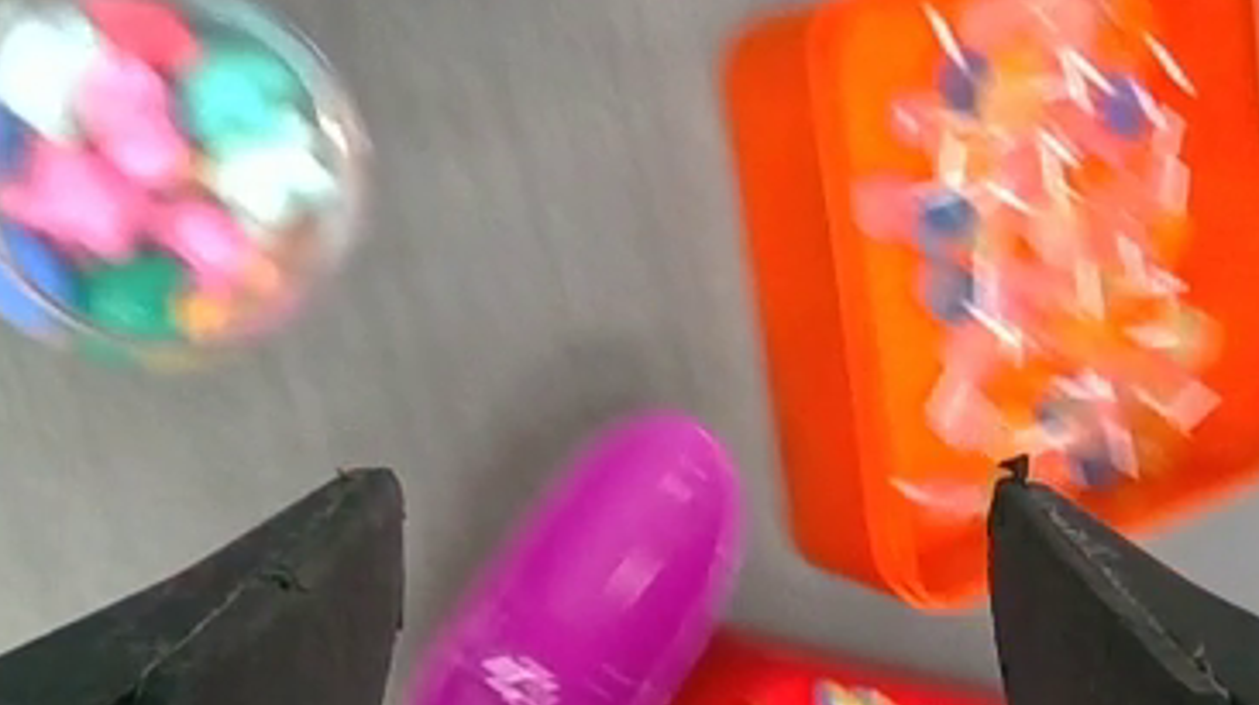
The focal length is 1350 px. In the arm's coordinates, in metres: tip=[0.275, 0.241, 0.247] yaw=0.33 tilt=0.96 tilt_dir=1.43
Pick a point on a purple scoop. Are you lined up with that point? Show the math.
Purple scoop: pixel (579, 631)
Spot straight below the gripper: (212, 368)
Offset right in the image ≈ 0.092 m
Offset up in the image ≈ -0.075 m
Image right, in the arm's axes = (cos(yaw), sin(yaw)) = (cos(0.33), sin(0.33)) = (0.946, 0.324)
Image up, in the arm's axes = (-sin(yaw), cos(yaw)) = (-0.324, 0.946)
Move = offset right × image right + offset up × image up = 0.092 × (0.946, 0.324) + (-0.075) × (-0.324, 0.946) = (0.111, -0.041) m
Target = tip + move = (0.275, 0.241) + (0.111, -0.041) = (0.386, 0.200) m
Distance to move = √(0.111² + (-0.041)²) = 0.118 m
Lined up (within 0.02 m)? 0.118 ≥ 0.02, so no
